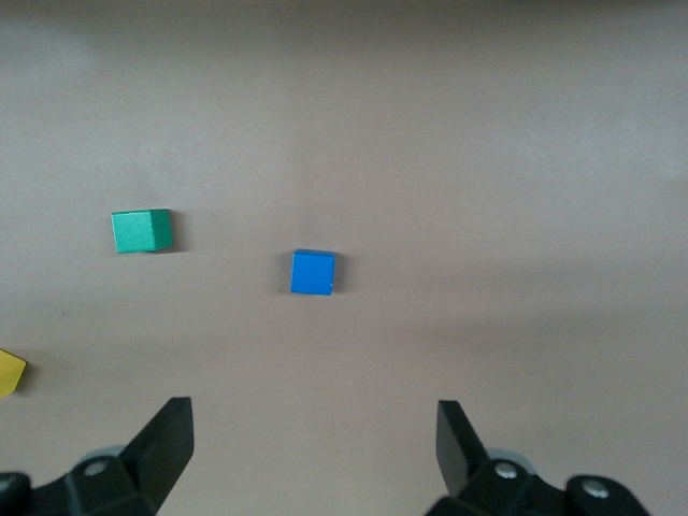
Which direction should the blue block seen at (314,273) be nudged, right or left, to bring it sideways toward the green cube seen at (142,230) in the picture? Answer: Left
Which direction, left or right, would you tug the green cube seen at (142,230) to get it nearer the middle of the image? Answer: Right
